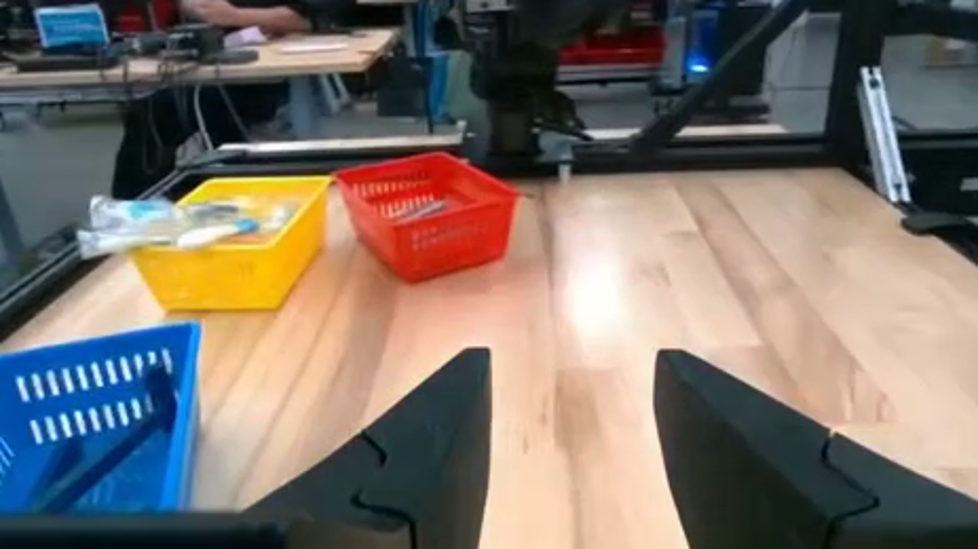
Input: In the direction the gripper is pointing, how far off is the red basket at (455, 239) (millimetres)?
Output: 406 mm
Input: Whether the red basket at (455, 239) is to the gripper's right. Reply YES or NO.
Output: NO
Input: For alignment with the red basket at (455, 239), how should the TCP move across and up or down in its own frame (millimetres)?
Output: left by 57 mm / down by 106 mm
